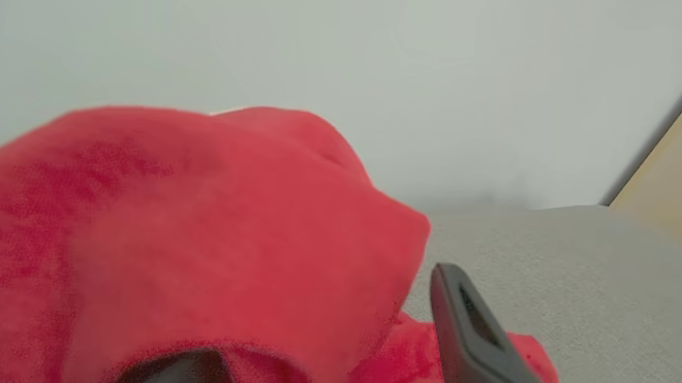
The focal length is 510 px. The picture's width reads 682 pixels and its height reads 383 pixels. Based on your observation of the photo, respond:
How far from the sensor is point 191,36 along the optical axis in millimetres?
367

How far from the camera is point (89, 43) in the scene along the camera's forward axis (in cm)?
33.2

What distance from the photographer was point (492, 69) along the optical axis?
53.8 centimetres

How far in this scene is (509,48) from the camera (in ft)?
1.736

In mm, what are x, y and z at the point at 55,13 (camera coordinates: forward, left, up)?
(313, 172, 107)

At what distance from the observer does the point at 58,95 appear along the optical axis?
0.332m

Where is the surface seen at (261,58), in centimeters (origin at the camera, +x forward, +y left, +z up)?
(40.3, 6.1, 10.2)

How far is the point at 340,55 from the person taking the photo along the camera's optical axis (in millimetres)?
435

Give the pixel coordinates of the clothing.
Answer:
(94, 244)

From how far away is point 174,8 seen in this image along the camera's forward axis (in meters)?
0.352

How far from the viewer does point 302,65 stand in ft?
1.395
